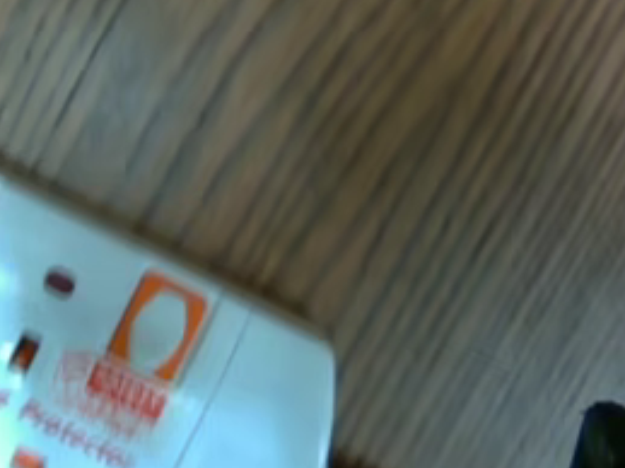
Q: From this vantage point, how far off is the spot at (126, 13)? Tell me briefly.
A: About 180 millimetres from the camera.
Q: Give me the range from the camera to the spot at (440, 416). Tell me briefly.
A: The depth is 203 millimetres.
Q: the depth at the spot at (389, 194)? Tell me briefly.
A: The depth is 193 millimetres.
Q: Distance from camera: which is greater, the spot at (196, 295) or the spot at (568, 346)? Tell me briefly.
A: I'd go with the spot at (568, 346).
